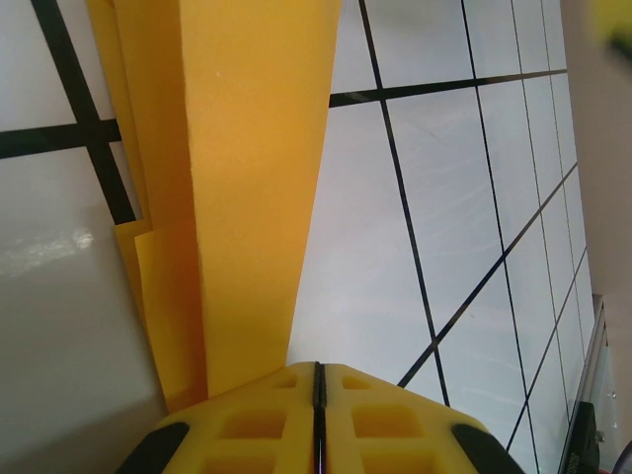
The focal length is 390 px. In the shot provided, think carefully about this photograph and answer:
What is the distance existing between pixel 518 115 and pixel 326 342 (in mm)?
239

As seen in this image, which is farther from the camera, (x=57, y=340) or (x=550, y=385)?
(x=550, y=385)

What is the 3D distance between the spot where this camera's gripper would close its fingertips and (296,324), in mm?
16

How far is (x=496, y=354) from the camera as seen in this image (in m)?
0.213

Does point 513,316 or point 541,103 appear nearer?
point 513,316

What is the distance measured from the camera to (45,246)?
6.3 cm

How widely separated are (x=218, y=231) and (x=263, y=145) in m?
0.020

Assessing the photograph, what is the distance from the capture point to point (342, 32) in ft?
0.404

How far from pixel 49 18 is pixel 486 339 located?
0.699 feet

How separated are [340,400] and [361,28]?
0.387ft

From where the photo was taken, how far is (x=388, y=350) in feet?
0.443

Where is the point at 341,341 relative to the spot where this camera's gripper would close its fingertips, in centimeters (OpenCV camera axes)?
(0.7, -0.4, 2.3)

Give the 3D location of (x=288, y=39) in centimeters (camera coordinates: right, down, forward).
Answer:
(-0.5, -4.1, 8.0)

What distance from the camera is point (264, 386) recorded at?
0.077 m

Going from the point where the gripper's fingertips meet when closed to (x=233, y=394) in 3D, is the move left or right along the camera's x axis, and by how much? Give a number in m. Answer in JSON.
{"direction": "left", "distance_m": 0.017}

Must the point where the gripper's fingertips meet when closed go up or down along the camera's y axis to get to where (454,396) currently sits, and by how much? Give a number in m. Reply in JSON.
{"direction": "down", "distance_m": 0.036}

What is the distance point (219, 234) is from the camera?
0.076 meters

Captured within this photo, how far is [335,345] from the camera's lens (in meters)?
0.114

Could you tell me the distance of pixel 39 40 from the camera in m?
0.063

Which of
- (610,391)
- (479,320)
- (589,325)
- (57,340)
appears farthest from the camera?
(610,391)

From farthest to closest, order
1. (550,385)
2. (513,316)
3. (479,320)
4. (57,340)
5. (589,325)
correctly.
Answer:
1. (589,325)
2. (550,385)
3. (513,316)
4. (479,320)
5. (57,340)

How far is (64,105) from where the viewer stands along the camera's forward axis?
0.214 feet

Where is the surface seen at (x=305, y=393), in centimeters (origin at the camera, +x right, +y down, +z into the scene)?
(-0.2, 2.9, 7.4)

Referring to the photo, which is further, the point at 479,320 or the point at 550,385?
the point at 550,385

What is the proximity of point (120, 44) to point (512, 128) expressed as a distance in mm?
248

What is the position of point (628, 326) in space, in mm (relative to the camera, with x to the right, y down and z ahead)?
(434, 120, 534)

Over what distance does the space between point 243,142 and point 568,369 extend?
0.393 m
